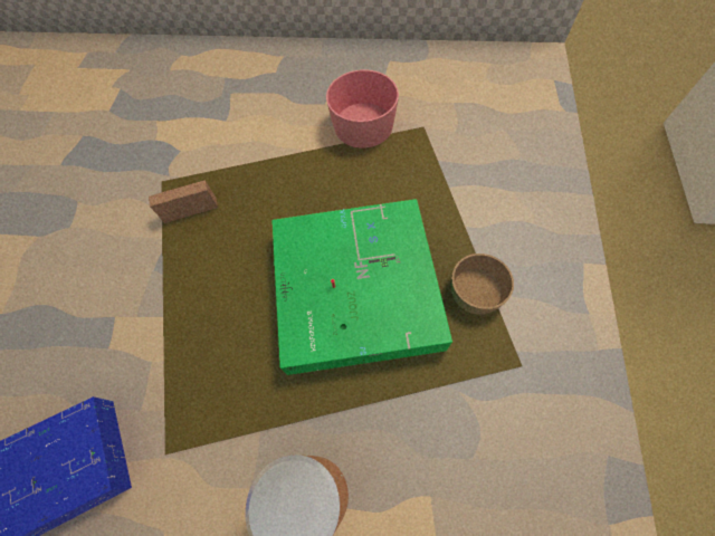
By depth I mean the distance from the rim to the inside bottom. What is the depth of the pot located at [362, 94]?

5 cm

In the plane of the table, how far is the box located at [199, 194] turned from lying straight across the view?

18°

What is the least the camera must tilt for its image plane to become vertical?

64°

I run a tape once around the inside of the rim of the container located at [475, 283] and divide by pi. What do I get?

7 cm

